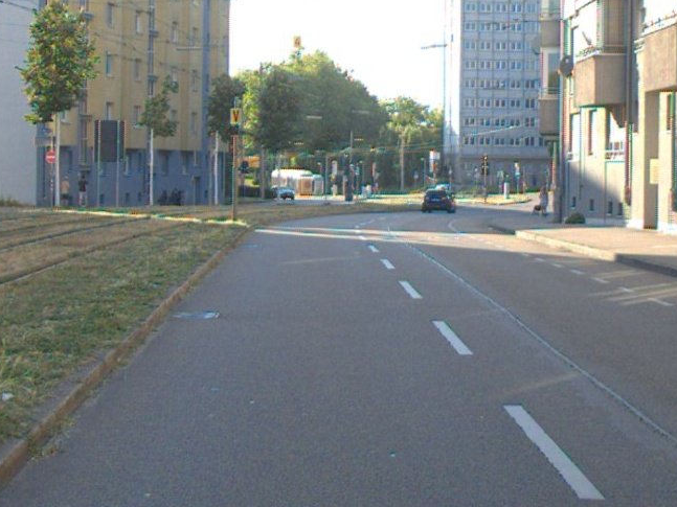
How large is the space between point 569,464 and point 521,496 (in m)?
1.07

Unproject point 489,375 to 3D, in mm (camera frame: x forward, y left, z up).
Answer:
(12668, -1124, -864)

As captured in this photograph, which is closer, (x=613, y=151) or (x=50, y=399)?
(x=50, y=399)

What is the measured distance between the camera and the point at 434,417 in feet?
34.5

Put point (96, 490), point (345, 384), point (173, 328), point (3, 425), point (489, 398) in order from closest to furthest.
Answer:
point (96, 490), point (3, 425), point (489, 398), point (345, 384), point (173, 328)

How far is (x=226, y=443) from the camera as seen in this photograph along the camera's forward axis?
374 inches

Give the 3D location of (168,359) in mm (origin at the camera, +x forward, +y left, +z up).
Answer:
(13722, 1367, -807)

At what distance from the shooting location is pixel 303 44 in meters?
55.9

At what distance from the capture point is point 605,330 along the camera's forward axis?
16.5m

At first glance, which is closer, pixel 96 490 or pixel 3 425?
pixel 96 490

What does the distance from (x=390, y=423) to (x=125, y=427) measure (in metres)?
1.58

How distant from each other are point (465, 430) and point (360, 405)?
4.13 feet

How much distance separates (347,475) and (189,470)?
0.82m

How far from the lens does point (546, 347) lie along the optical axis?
14920mm

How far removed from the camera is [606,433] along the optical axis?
9808mm

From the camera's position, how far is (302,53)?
5598cm

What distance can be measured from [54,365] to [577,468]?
4.52 m

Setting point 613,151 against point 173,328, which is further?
point 613,151

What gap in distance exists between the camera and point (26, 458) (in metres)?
8.84

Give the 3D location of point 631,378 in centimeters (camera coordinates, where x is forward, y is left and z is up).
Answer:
(1253, -216, -88)

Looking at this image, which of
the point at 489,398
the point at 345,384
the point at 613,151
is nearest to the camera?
the point at 489,398

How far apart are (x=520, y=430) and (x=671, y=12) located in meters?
27.3

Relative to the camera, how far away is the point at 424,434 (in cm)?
992
